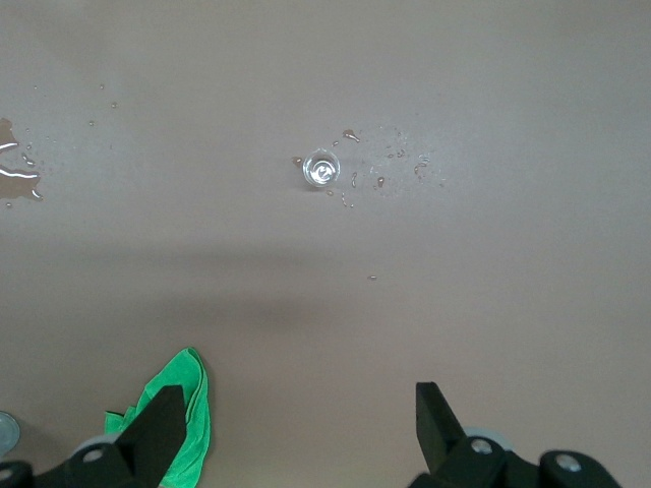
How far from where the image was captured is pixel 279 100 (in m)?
0.585

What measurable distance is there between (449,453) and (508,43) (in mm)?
620

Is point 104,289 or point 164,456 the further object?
point 104,289

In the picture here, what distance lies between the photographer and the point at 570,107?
0.575m

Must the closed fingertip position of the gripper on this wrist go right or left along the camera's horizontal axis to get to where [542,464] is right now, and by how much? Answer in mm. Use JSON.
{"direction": "right", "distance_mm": 66}

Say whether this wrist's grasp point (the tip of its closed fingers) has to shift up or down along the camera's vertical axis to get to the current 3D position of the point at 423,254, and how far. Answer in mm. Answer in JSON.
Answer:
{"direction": "up", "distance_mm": 46}

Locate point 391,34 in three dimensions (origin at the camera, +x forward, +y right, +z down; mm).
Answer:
(570, 92, -309)

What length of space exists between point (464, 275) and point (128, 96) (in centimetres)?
58.0

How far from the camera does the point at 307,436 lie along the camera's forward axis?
0.646 meters

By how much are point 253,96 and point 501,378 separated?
0.587 metres

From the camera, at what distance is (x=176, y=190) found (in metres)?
0.604

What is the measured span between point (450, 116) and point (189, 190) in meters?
0.408

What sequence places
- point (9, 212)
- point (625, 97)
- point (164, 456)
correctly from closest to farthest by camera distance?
point (164, 456), point (625, 97), point (9, 212)

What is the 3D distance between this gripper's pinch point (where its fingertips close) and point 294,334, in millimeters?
472

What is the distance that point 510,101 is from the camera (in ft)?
1.892

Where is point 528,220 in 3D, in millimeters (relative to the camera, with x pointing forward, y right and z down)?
(597, 306, -39)

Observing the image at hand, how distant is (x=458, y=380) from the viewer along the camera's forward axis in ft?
2.064

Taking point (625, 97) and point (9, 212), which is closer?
point (625, 97)

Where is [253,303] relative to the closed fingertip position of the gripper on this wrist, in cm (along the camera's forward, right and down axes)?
(45.8, -10.6, 3.1)

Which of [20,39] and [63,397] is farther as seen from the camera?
[63,397]

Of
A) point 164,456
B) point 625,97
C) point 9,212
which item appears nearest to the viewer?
point 164,456

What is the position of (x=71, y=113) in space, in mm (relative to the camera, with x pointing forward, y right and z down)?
(594, -390, -202)

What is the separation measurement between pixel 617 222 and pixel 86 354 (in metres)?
0.863

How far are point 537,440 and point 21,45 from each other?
3.324ft

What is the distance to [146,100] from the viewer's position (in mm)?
589

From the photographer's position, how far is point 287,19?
0.571 m

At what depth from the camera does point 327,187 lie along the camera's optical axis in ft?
1.962
